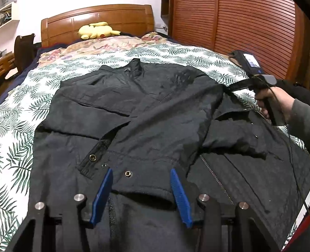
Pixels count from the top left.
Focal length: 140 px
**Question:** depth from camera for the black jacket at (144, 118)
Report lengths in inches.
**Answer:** Close to 9.0 in.

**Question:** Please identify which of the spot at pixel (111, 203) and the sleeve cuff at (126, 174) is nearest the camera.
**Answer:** The spot at pixel (111, 203) is closer.

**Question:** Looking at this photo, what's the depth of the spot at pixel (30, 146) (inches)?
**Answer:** The camera is 8.0 in from the spot at pixel (30, 146).

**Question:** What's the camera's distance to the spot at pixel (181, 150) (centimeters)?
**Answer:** 17.3 cm from the camera.

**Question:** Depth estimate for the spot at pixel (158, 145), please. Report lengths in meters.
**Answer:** Close to 0.195 m.

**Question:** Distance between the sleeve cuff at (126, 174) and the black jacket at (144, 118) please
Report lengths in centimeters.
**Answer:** Close to 9.7 cm.

